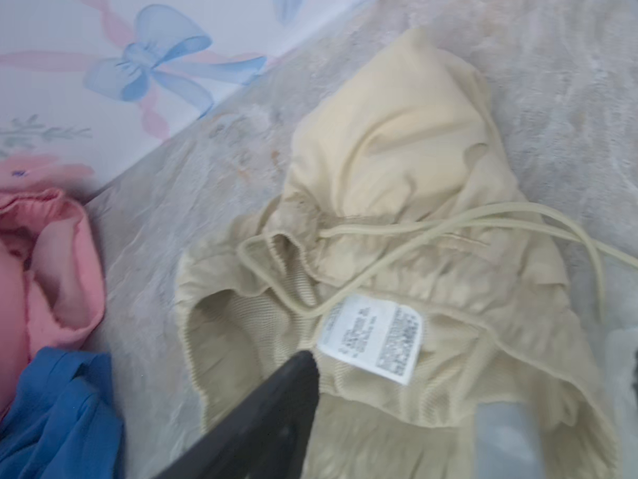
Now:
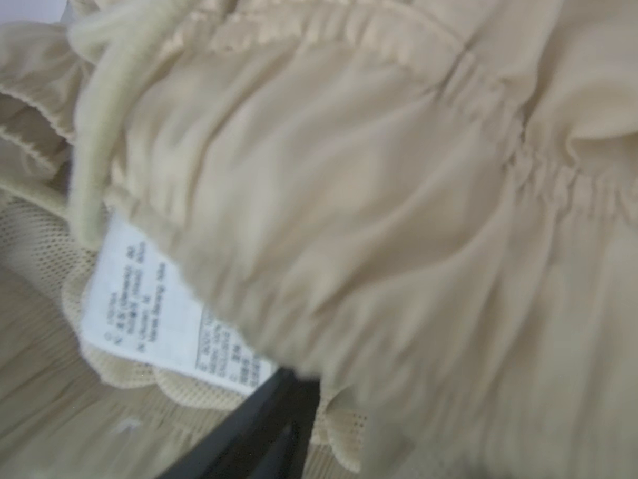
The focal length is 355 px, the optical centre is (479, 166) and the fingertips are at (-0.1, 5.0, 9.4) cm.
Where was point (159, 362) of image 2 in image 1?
[360, 363]
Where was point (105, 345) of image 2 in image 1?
[337, 354]
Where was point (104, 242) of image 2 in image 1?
[341, 308]
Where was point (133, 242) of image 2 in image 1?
[362, 307]
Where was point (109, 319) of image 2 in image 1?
[343, 342]
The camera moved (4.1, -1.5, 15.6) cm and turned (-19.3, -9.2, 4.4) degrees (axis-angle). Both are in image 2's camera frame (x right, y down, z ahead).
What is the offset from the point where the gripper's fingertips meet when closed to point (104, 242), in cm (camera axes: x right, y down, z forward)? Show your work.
Match in image 1: (341, 308)
Lens distortion: small
Corrected for the turn = (341, 308) rotated by (19.3, 9.2, -4.4) degrees = (417, 185)
Parallax in x = 417 - 104 = 313 px
Pixels from centre = 417 - 479 = -62 px
Depth = (focal length * move right - pixels from centre * move ahead) / parallax = (355 * 4.1 - (-62) * 15.6) / 313 = (1455.5 - (-967.2)) / 313 = 2422.7 / 313 = 7.7 cm
Right of the camera ~ -8.1 cm
Down from the camera ~ 1.5 cm
From the fingertips = (right, down, depth) - fingertips = (-8.1, 1.5, 7.7) - (-0.1, 5.0, 9.4) = (-8.0, -3.5, -1.7) cm
Between the fingers? no
